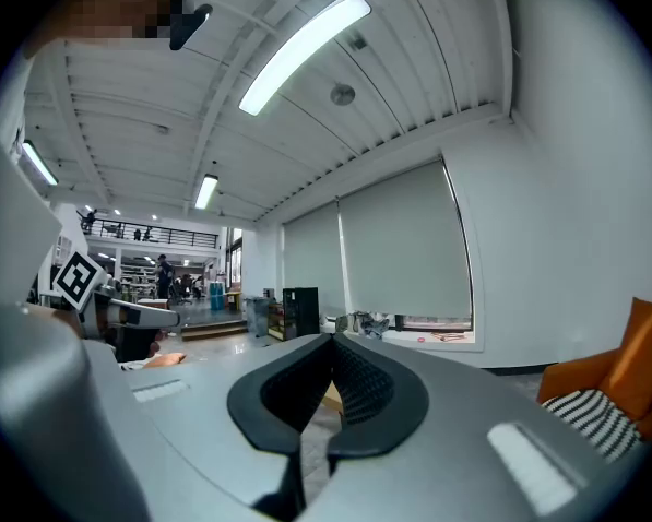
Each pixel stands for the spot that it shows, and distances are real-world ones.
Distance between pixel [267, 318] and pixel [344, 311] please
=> about 1.79 m
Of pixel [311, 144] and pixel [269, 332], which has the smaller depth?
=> pixel [311, 144]
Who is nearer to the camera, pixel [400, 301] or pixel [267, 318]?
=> pixel [400, 301]
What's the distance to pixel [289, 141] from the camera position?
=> about 1.82 m
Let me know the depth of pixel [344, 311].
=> about 2.66 m
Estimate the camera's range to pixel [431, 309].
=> about 1.71 m
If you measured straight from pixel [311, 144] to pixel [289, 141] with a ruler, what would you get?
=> about 0.30 m
